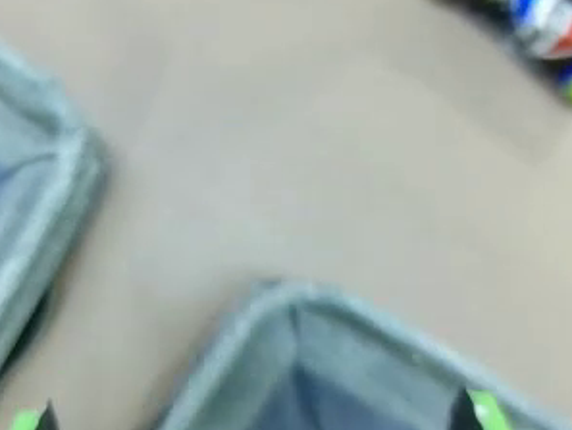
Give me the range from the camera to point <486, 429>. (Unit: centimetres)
11.8 centimetres
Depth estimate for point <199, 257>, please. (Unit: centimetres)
32.5 centimetres
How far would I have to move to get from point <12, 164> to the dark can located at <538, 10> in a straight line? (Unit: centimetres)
25.9 centimetres
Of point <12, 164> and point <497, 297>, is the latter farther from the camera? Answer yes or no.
yes
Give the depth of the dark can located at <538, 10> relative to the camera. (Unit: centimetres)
32.0 centimetres
